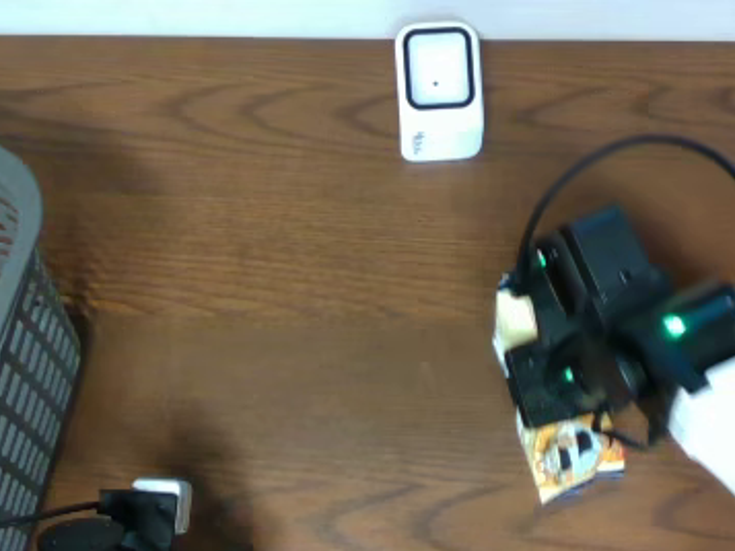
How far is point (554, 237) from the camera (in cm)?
60.3
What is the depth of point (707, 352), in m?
0.508
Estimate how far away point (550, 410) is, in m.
0.692
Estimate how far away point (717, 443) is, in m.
0.502
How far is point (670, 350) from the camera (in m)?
0.512
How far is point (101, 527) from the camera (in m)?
0.649
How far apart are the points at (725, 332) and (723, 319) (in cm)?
0.8
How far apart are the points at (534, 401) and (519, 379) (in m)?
0.020
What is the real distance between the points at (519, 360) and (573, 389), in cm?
5.0
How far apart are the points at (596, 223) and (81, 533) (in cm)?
39.7
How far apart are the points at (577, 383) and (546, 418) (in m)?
0.050
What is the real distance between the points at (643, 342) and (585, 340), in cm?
11.7
